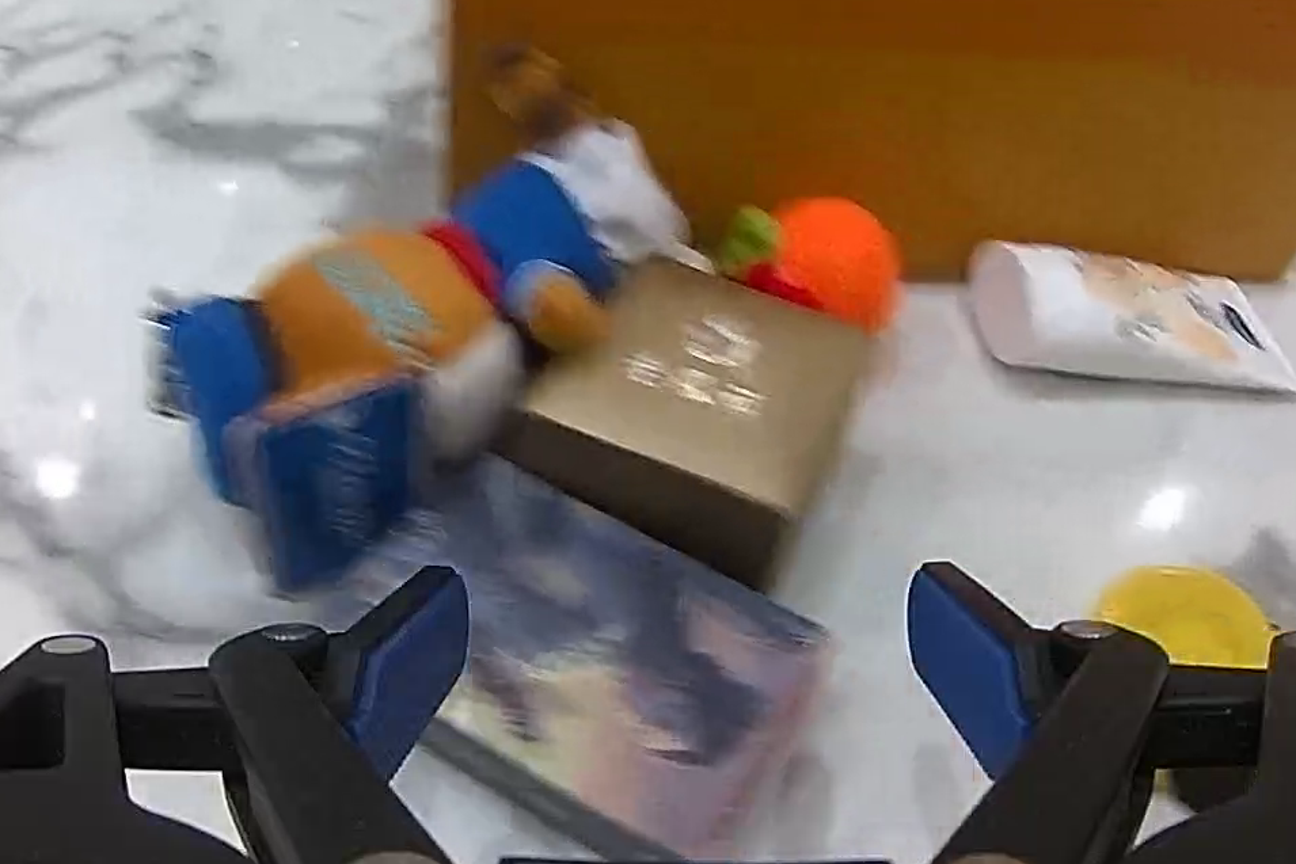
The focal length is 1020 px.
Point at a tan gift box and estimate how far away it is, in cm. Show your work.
Location: (704, 415)
Opposite edges: (591, 350), (829, 471)
Apparent size = sqrt((829 - 591)**2 + (471 - 350)**2) = 267 px
Actual size ~ 5.7 cm
Depth = focal length * actual size / apparent size = 1020 * 5.7 / 267 = 21.8 cm
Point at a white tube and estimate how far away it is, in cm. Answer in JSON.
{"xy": [1125, 320], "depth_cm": 29.1}
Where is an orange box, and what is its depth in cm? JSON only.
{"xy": [908, 76], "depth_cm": 26.9}
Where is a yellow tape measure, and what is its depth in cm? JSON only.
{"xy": [1186, 619], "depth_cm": 20.6}
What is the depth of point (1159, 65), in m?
0.282
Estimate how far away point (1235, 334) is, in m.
0.317
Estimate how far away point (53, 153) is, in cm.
31.8
